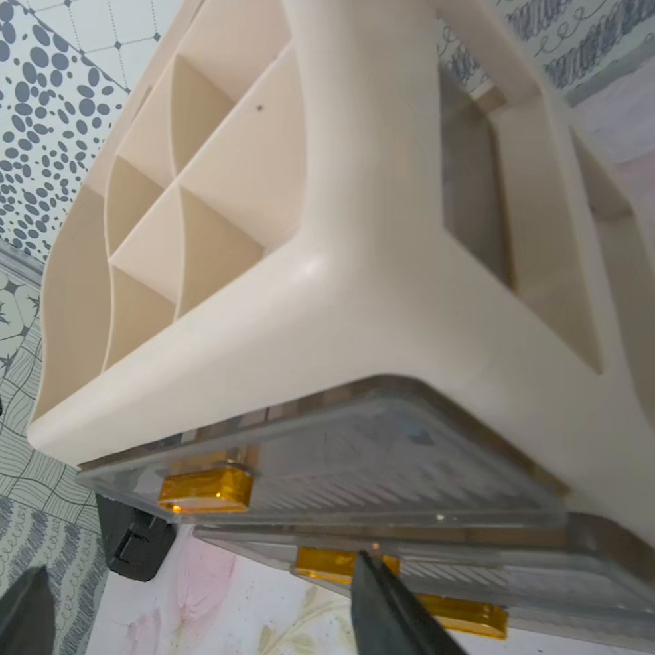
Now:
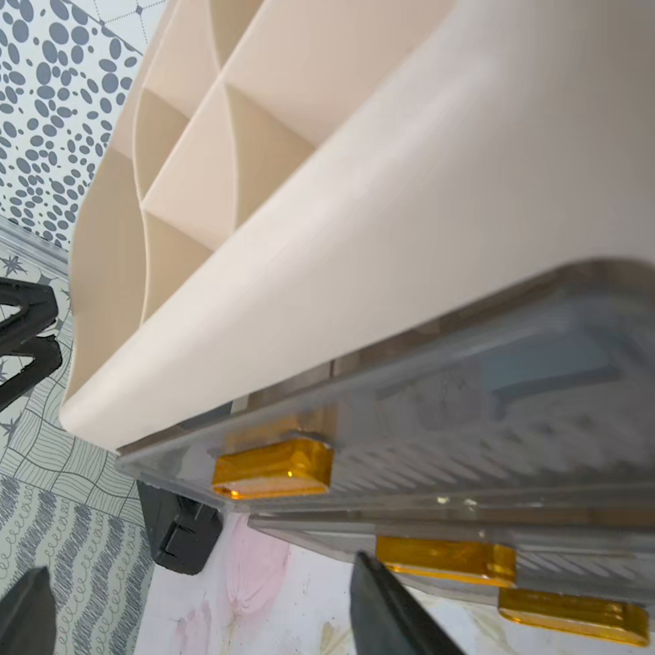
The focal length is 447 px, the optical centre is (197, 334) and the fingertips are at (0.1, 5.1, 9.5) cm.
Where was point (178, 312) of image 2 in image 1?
[132, 373]
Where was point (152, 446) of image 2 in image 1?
[110, 465]
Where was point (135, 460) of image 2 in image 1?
[94, 476]
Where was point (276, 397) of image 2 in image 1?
[221, 431]
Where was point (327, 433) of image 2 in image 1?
[249, 465]
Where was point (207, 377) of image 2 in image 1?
[153, 418]
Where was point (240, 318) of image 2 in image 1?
[177, 387]
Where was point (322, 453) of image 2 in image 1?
[244, 480]
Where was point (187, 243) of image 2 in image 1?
[151, 295]
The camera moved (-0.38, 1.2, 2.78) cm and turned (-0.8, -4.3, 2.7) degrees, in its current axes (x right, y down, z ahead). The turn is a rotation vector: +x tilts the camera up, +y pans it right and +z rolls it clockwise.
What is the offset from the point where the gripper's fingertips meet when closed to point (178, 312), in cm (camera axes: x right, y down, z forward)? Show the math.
Match in image 1: (132, 373)
Lens distortion: small, but non-square pixels can throw off triangulation
Estimated depth ≈ 9.2 cm
Right of the camera = (x − centre x) × depth ÷ focal length = (178 − 197) × 9.2 ÷ 447 = -0.4 cm
Down from the camera = (y − centre y) × depth ÷ focal length = (312 − 334) × 9.2 ÷ 447 = -0.5 cm
Offset = (right, down, depth) − fingertips = (-0.4, -0.5, 9.2) − (0.1, 5.1, 9.5) = (-0.5, -5.6, -0.3) cm
If I closed now, would that point be between the fingertips? no
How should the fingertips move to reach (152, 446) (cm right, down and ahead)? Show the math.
Match in image 1: (110, 465)
Lens distortion: small, but non-square pixels can throw off triangulation
Estimated depth ≈ 15.7 cm
Right of the camera ≈ -1.6 cm
Down from the camera ≈ 3.7 cm
Offset = (right, down, depth) − fingertips = (-1.6, 3.7, 15.7) − (0.1, 5.1, 9.5) = (-1.7, -1.4, 6.2) cm
If I closed now, would that point be between the fingertips? no
